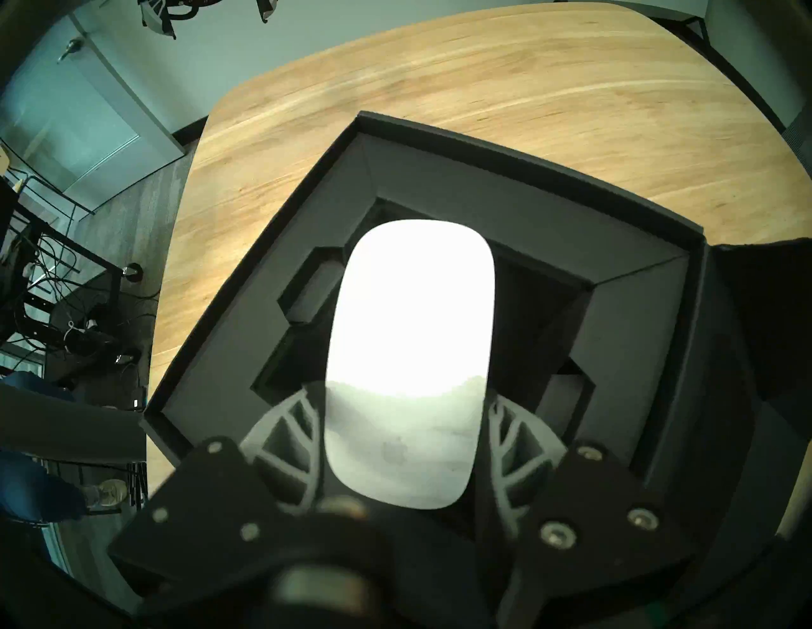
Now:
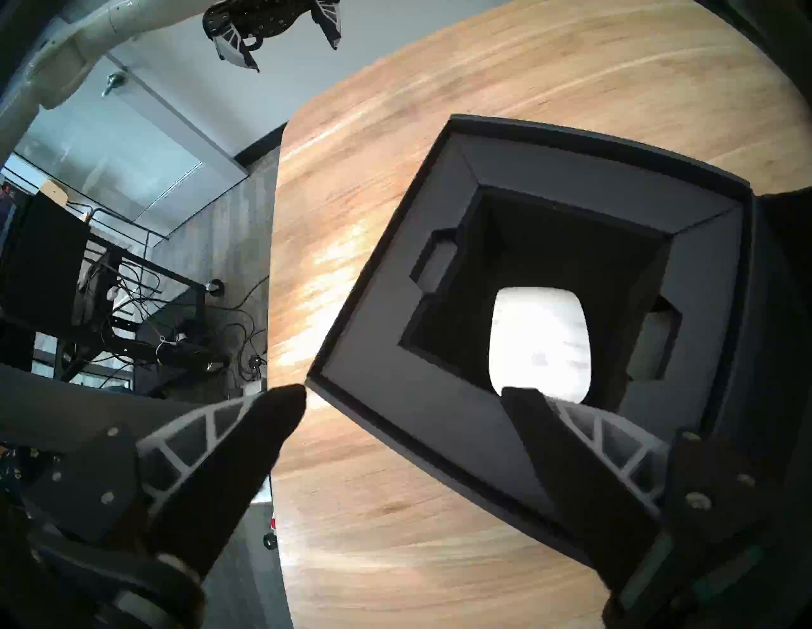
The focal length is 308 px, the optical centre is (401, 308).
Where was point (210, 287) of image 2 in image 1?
[127, 271]
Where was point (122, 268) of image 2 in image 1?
[42, 243]
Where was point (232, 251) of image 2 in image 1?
[156, 234]
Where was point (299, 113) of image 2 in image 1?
[230, 93]
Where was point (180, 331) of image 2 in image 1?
[91, 318]
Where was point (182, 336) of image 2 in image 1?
[92, 323]
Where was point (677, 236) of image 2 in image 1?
[599, 287]
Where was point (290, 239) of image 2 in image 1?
[193, 231]
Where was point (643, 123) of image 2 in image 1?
[584, 152]
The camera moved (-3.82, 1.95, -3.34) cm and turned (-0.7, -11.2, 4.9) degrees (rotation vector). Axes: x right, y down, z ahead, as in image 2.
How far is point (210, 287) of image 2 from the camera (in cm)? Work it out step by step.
Same point in image 1: (127, 271)
Lens distortion: too large to triangulate
Depth ~ 160.6 cm
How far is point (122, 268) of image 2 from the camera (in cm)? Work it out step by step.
Same point in image 1: (42, 243)
Lens distortion: too large to triangulate
Depth ~ 186.7 cm
